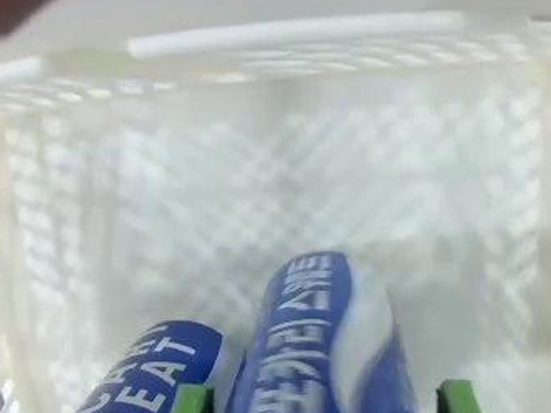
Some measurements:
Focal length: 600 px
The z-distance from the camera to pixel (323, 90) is 21.2 cm.
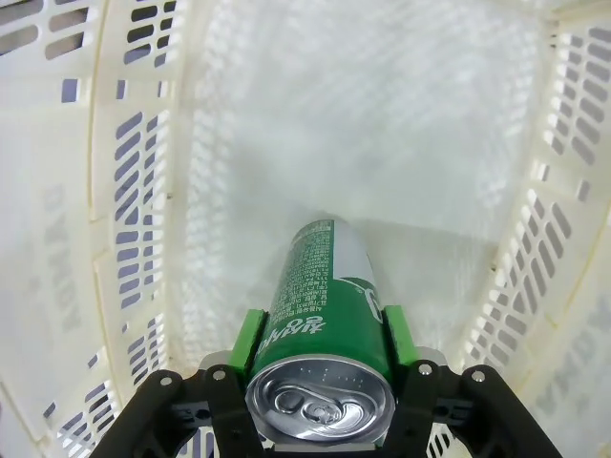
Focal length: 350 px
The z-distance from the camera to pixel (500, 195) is 20.2 cm.
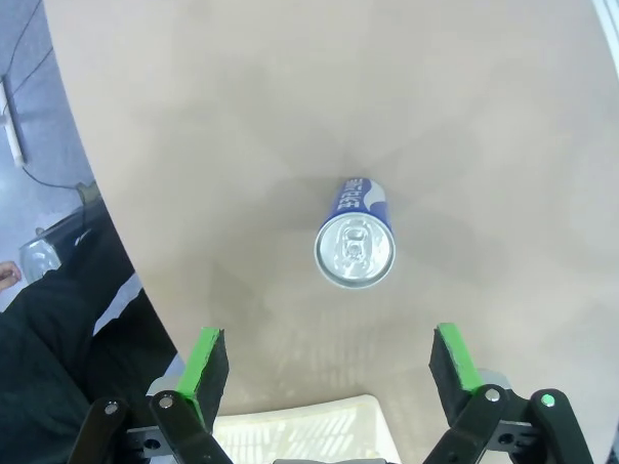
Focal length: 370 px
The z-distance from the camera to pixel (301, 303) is 39.9 cm.
